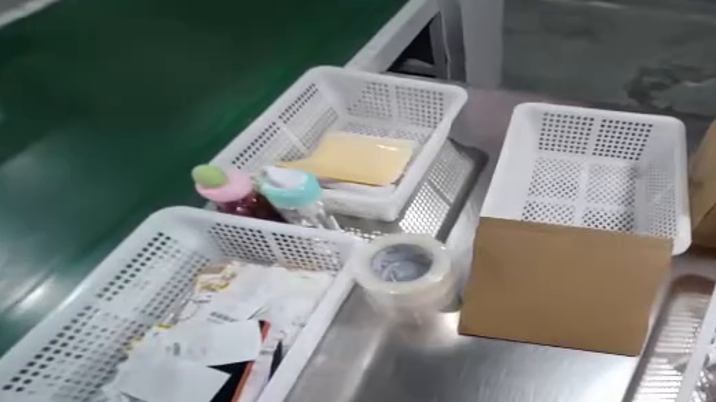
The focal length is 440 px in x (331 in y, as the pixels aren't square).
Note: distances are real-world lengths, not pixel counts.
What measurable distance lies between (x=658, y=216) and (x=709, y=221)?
0.123 meters

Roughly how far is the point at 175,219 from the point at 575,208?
62.5 centimetres

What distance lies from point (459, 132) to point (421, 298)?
123.26 inches

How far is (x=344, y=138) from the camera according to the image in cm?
96.8

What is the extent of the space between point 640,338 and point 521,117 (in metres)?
0.561

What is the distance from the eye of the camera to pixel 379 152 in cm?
94.9

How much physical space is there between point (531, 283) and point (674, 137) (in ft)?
1.483

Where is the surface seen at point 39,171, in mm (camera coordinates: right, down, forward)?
(-493, -39, 983)

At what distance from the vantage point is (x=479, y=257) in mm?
601

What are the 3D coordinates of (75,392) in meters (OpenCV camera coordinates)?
(-0.354, 0.330, 0.645)

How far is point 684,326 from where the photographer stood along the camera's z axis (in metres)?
0.526

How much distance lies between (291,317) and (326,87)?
607mm

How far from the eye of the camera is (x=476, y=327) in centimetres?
58.6

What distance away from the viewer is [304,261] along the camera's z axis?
748 mm

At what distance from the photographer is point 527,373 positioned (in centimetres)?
51.5

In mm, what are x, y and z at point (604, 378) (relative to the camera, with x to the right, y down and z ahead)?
(312, 305, 475)

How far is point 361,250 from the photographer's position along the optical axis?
0.621 m

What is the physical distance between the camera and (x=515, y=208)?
0.763 m
